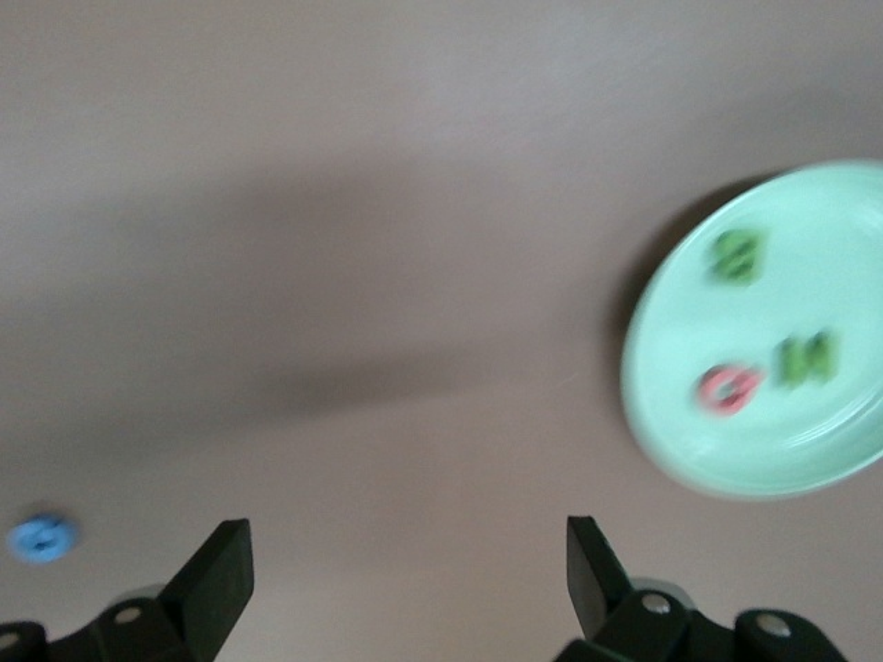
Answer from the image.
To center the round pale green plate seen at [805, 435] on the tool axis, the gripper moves 24.2cm to the right and 2.5cm down.
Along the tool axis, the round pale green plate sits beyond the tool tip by 16.9cm.
